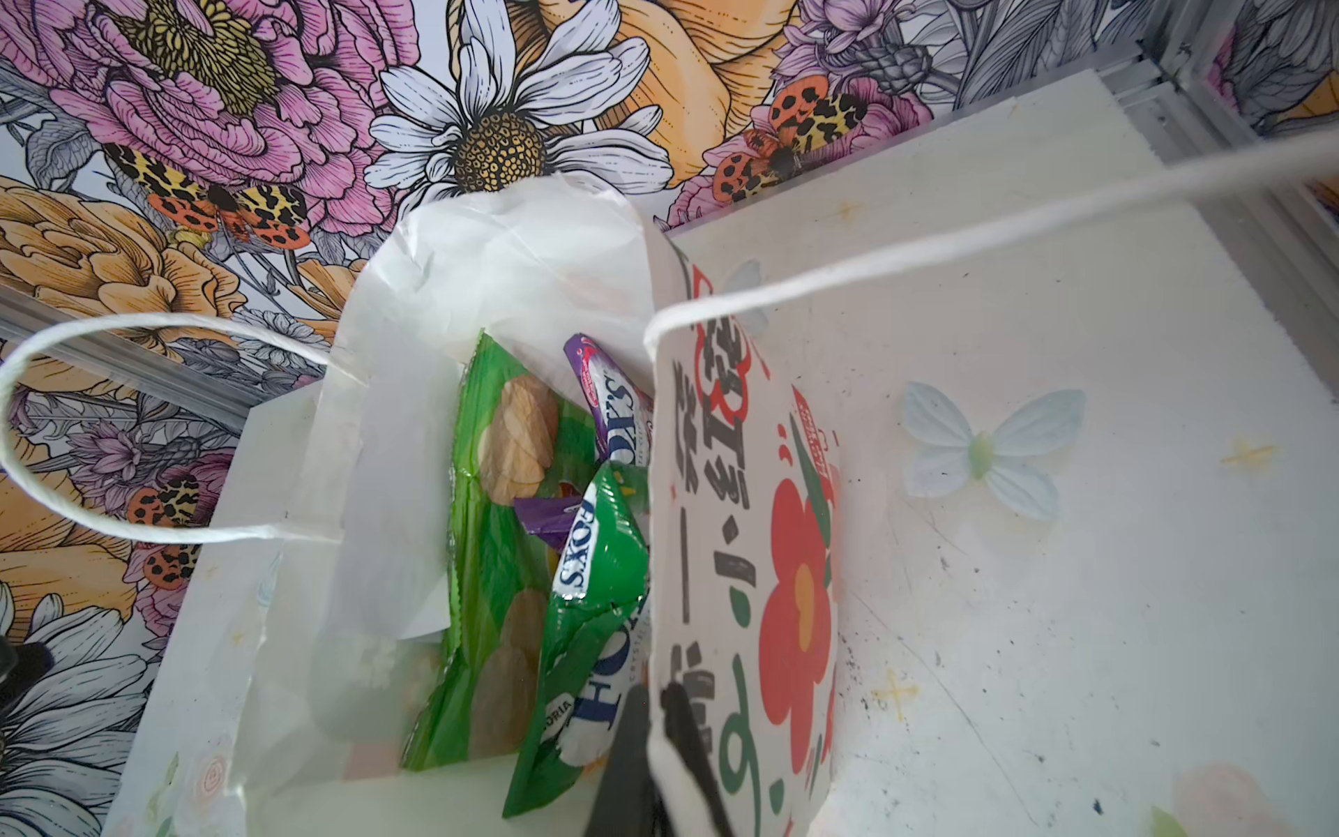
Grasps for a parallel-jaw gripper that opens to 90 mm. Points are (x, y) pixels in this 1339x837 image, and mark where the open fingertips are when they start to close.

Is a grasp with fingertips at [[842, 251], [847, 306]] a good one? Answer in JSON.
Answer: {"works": true}

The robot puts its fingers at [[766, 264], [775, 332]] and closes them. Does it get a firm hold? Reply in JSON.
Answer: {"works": false, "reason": "slips"}

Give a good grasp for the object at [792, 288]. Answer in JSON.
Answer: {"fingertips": [[835, 314], [835, 251]]}

